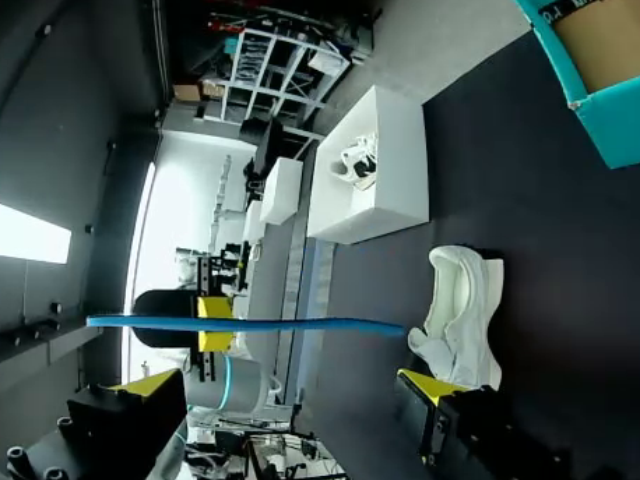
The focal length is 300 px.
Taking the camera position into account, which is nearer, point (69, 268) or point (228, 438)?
point (228, 438)

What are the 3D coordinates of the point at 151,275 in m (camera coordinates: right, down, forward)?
(-2.719, 0.537, 4.176)

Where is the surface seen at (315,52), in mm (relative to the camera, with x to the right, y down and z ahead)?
(-1, -2347, 3118)

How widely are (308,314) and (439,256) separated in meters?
0.974

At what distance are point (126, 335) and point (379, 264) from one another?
474.0cm

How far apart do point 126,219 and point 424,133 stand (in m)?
4.862

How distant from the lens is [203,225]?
4511 millimetres

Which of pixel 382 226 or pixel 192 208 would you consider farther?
pixel 192 208

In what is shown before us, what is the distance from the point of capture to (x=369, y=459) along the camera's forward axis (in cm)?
56.7

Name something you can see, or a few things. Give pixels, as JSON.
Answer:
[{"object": "sneaker", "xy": [460, 309]}, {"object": "insole", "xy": [242, 327]}]

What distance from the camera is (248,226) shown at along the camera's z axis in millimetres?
2681

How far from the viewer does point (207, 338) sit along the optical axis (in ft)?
0.719

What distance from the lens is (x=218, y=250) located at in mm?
4138

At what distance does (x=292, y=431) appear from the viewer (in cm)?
180.1

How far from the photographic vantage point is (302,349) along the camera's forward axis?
129.9 cm

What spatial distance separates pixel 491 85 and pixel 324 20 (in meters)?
3.136

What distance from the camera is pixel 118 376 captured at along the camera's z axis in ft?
12.259

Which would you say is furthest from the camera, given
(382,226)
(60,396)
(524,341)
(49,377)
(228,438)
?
(60,396)
